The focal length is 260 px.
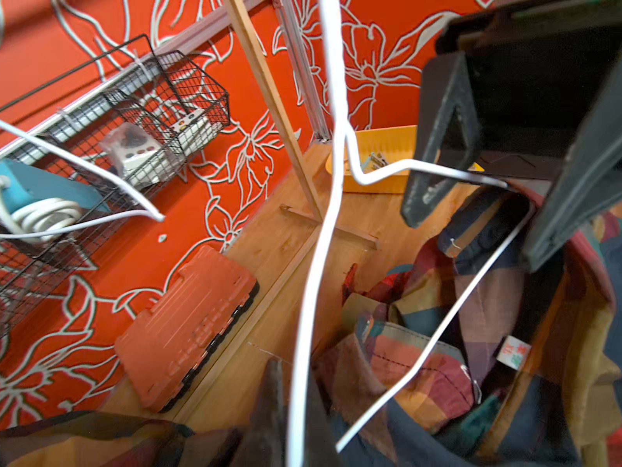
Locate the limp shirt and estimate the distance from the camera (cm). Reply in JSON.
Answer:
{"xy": [421, 378], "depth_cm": 20.6}

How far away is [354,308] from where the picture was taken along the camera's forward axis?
28.2cm

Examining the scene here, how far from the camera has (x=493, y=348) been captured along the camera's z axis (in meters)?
0.211

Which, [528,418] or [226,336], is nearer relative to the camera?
[528,418]

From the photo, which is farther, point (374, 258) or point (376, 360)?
point (374, 258)

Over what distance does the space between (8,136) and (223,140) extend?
369mm

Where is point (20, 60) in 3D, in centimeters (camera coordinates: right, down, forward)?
(-40.6, -22.6, 32.7)

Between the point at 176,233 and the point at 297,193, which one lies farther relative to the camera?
the point at 297,193

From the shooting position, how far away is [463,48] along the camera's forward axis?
0.471 ft

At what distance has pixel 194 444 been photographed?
0.962 feet

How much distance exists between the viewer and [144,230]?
0.523 meters

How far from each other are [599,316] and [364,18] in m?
0.689

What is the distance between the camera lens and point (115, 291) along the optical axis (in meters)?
0.501

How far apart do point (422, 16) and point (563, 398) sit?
25.61 inches

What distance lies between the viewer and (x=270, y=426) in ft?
0.215

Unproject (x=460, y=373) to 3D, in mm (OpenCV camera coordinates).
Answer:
(110, 97, 206)

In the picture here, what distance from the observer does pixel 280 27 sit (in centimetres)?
68.5

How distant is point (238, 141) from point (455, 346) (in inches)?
24.18
